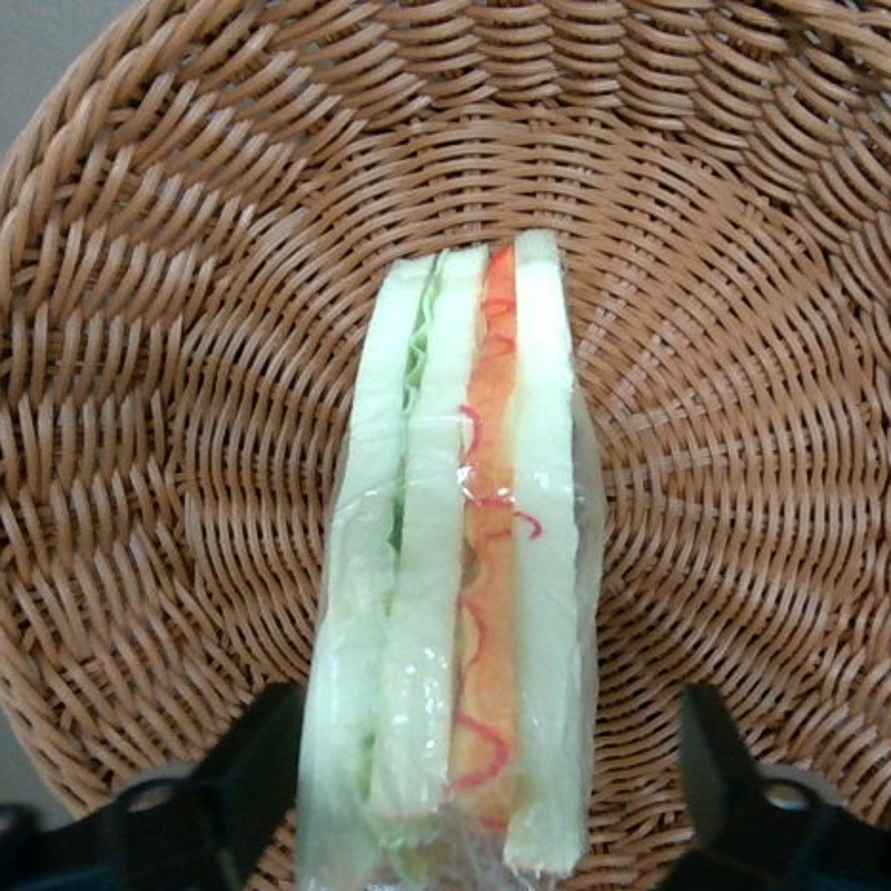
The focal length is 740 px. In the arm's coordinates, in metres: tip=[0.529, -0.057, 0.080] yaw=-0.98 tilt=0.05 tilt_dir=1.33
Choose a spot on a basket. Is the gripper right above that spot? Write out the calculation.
Basket: at (846, 361)
Going straight down, the gripper lands at: (497, 704)
Gap right in the image ≈ 0.096 m
Gap up in the image ≈ 0.074 m
Image right, in the arm's axes = (cos(yaw), sin(yaw)) = (cos(-0.98), sin(-0.98)) = (0.557, -0.830)
Image up, in the arm's axes = (-sin(yaw), cos(yaw)) = (0.830, 0.557)
Move = gap right * image right + gap up * image up = 0.096 * (0.557, -0.830) + 0.074 * (0.830, 0.557) = (0.115, -0.038) m
Target = tip + move = (0.529, -0.057) + (0.115, -0.038) = (0.644, -0.095) m
Length of the move = sqrt(0.115^2 + (-0.038)^2) = 0.121 m
Lined up (within 0.02 m)? 0.121 >= 0.02, so no
